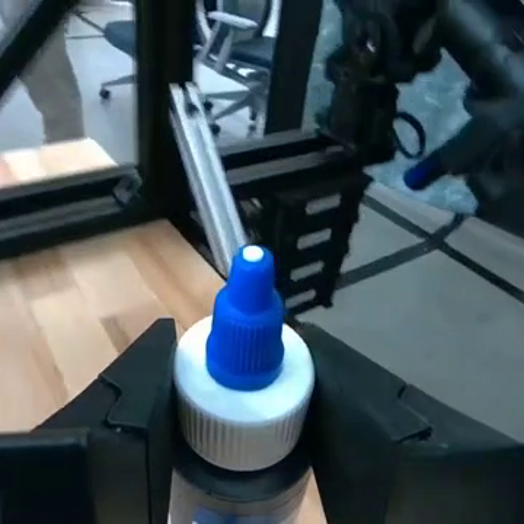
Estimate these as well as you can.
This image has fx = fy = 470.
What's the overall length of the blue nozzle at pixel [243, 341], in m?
I make the blue nozzle at pixel [243, 341] about 0.026 m.
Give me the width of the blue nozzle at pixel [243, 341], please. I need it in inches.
Around 0.5 in across.
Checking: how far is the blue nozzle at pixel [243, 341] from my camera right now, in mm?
It's roughly 82 mm from the lens.
